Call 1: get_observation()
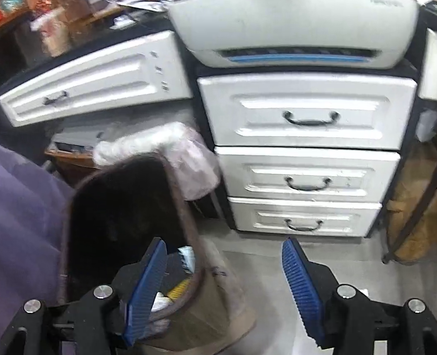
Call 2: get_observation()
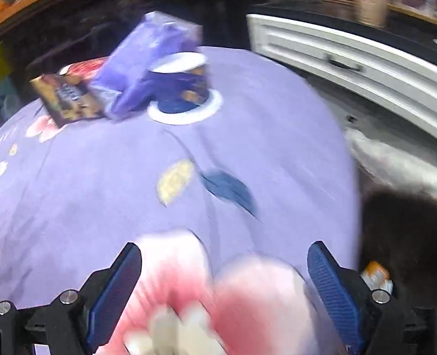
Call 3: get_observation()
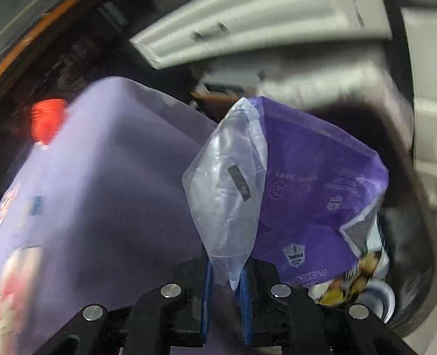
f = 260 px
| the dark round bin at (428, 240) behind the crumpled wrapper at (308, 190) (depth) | 0.026 metres |
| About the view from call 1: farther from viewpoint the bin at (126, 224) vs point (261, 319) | Point (261, 319) |
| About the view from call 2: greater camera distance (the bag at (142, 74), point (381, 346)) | The bag at (142, 74) |
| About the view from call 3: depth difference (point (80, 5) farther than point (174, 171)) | 0.431 metres |
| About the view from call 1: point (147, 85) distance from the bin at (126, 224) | 0.302 metres |
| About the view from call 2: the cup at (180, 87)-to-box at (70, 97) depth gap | 0.050 metres |
